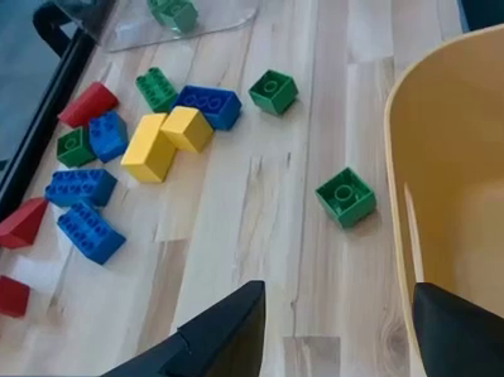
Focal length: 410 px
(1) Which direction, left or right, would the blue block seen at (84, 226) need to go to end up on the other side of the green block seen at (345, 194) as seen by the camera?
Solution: right
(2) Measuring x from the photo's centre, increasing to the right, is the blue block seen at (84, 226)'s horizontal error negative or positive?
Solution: negative
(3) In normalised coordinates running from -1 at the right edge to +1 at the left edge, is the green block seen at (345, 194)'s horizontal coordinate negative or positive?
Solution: negative
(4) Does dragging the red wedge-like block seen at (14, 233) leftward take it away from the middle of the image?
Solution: yes
